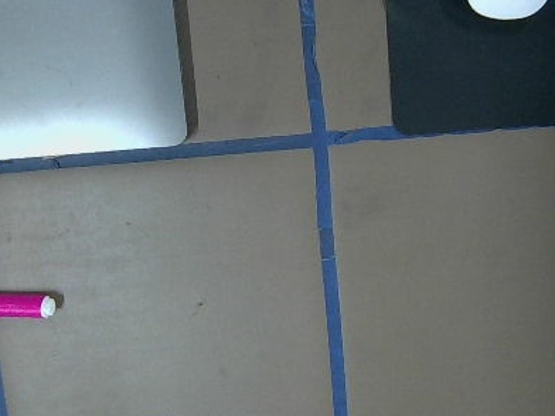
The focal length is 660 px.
What's the camera depth reading for the point at 238,251? Round it. Answer in a sentence. I'd say 0.47 metres.
I'd like the distance from the camera to the point at 53,164. Round it. Tell me briefly. Depth: 0.46 metres.
Is the point at 75,272 less than 0.9 metres away from where the picture was taken? yes
Work out how far the point at 530,104 is from the camera's viewpoint. Round it. Answer in a sentence. That's 0.44 metres.
